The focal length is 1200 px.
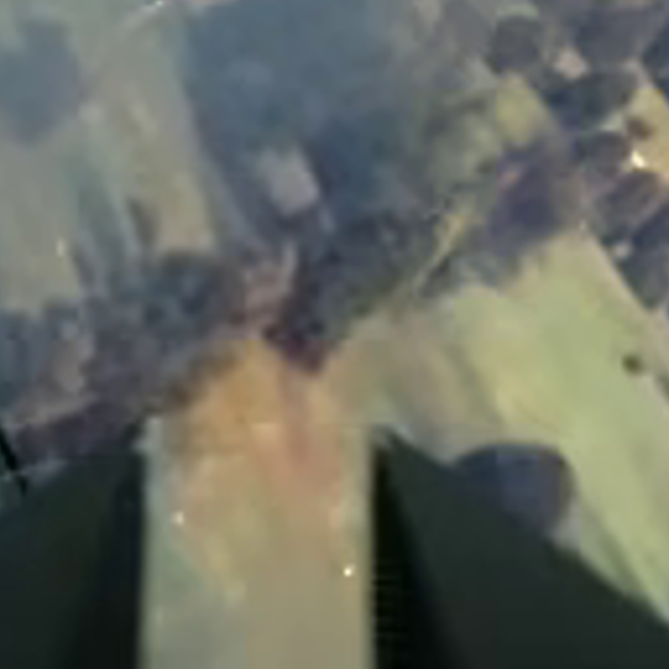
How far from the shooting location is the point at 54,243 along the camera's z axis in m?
0.539

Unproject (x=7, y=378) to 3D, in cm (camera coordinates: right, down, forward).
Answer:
(-14.4, 2.0, 52.2)

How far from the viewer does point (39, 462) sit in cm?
50.6

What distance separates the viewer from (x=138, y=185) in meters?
0.539

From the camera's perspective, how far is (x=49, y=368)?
0.519 m

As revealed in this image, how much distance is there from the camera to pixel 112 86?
56.0cm

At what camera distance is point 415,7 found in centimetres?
53.6

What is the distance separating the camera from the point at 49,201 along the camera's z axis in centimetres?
54.7

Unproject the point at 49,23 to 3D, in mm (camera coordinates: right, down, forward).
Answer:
(-140, -153, 580)

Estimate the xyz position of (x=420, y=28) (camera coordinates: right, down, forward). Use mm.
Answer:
(38, -135, 532)

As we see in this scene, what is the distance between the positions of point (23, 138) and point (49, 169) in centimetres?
2.4

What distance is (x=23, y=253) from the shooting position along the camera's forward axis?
0.541 meters

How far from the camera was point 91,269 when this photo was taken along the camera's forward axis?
53.0 centimetres

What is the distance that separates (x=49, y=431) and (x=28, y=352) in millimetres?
39

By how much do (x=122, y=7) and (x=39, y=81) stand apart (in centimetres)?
5.4
